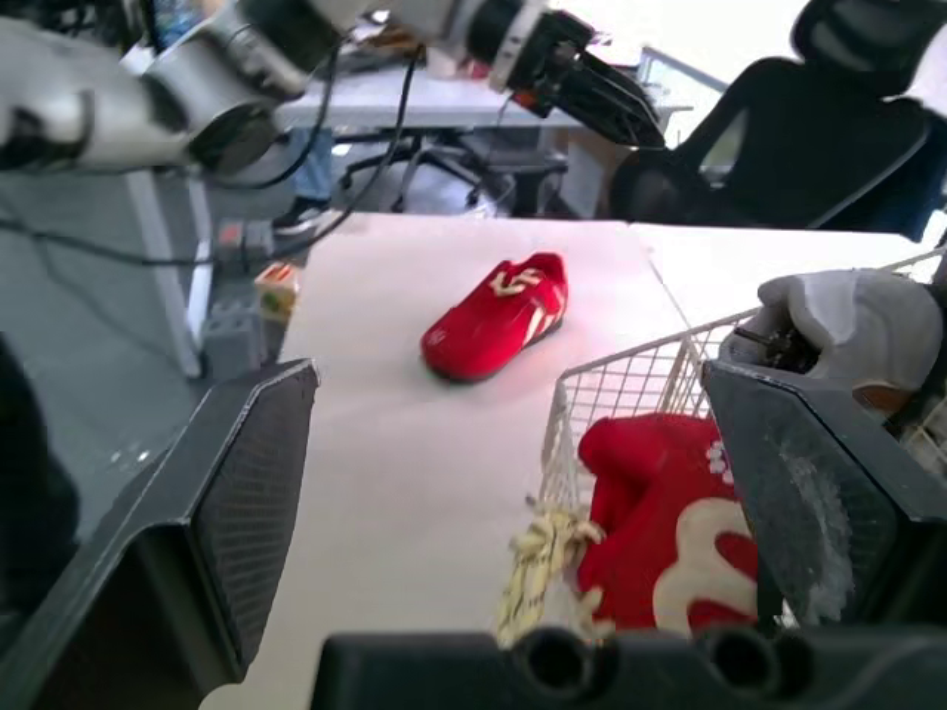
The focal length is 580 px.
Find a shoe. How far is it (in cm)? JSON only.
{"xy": [514, 309], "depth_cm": 48.1}
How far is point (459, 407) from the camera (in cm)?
45.0
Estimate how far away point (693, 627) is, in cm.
18.4
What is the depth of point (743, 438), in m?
0.09
